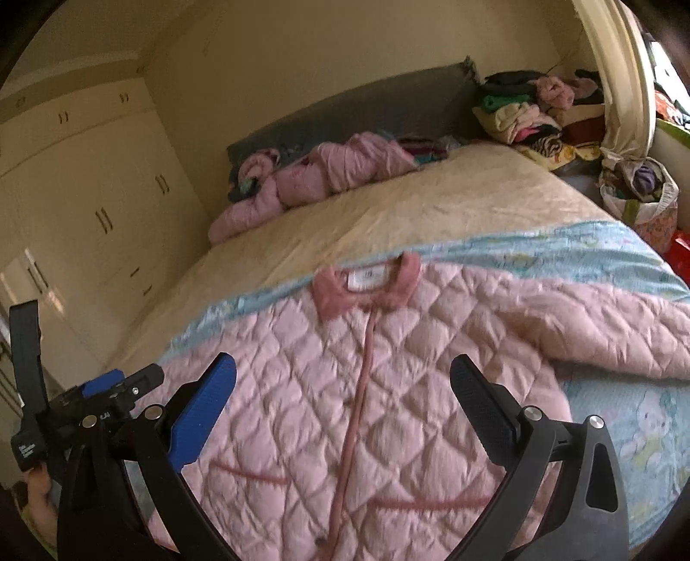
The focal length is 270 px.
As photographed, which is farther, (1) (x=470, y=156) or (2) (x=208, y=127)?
(2) (x=208, y=127)

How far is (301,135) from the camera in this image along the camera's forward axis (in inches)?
73.28

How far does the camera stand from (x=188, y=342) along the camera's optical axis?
69.2 cm

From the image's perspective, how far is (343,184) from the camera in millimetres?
1352

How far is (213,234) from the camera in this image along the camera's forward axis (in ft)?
5.18

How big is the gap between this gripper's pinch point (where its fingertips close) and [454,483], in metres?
0.21

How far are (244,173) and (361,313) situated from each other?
153.8 centimetres

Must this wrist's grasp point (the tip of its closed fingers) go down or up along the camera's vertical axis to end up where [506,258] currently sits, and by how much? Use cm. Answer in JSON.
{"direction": "up", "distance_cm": 8.8}

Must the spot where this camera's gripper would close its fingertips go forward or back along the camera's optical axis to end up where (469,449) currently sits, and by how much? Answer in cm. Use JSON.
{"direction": "forward", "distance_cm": 8.7}

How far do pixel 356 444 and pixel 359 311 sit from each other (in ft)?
0.87

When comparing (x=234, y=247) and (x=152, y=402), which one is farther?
(x=234, y=247)

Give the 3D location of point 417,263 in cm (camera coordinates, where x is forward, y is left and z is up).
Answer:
(53.3, -15.3, 4.1)

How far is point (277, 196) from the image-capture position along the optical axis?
4.951ft

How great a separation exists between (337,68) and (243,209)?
140.9cm

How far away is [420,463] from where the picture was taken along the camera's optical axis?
0.747ft

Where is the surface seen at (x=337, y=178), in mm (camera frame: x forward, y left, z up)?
(1336, 27, 556)

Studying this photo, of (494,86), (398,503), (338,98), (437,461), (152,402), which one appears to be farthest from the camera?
(338,98)

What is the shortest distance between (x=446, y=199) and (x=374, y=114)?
1.25m

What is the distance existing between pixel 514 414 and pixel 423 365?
30.5 cm

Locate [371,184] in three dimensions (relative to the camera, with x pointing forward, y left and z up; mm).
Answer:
(1340, -155, 530)

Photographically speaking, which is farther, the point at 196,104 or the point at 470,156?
the point at 196,104

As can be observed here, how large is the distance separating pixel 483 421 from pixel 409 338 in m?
0.34

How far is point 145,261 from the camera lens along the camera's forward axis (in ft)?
6.27

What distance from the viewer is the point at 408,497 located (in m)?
0.20

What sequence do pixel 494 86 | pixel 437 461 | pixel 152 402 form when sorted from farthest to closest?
pixel 494 86, pixel 152 402, pixel 437 461

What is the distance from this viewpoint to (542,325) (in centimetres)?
27.5

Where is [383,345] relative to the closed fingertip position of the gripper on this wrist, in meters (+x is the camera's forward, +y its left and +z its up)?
(0.290, -0.064, -0.063)
